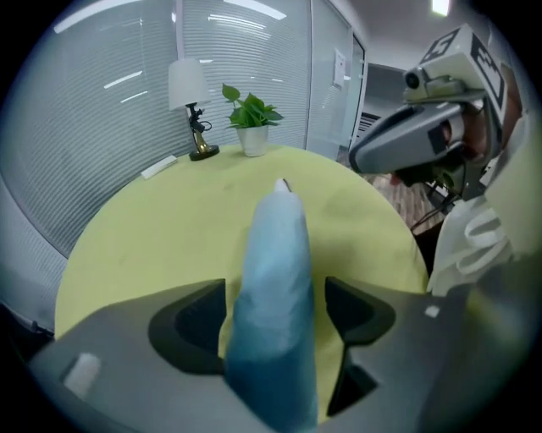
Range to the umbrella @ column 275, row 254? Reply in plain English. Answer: 10.2 cm from the camera.
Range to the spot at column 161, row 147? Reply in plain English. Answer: 46.9 cm from the camera.
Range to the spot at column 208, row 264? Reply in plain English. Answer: 15.1 cm from the camera.
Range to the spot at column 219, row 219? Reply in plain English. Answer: 20.7 cm from the camera.
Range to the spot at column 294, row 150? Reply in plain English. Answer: 44.2 cm from the camera.
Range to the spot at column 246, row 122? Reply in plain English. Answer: 31.6 cm from the camera.
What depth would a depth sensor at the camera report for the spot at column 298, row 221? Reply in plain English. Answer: 13.2 cm from the camera.
